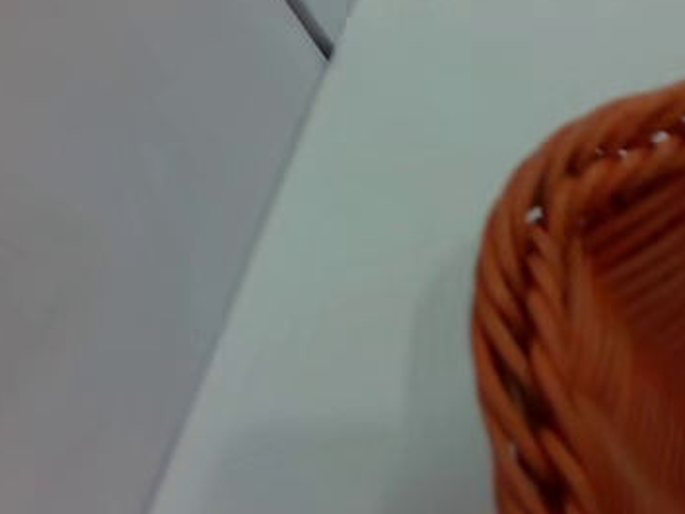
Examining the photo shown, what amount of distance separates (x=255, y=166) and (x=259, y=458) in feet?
0.247

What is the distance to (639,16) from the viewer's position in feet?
0.999

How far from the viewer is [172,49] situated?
0.850 ft

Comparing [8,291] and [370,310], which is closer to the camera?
[8,291]

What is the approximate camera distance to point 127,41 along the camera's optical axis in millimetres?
243

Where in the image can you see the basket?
(639,411)

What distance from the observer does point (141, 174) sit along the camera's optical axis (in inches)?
10.31

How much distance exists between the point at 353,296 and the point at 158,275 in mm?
53

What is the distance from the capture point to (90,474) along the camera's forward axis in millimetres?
277

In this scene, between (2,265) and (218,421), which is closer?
(2,265)

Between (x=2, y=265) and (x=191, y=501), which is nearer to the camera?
(x=2, y=265)

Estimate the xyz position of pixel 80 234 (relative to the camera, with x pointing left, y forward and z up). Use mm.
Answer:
(55, 248, 5)

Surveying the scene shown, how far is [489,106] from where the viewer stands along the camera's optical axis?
31.0 centimetres

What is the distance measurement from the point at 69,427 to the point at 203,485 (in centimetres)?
5.0

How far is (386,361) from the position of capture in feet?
0.971

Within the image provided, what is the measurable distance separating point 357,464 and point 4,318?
0.098 m

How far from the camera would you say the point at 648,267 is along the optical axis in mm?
221

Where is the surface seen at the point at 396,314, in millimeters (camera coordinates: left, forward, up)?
(-14, 300, -15)
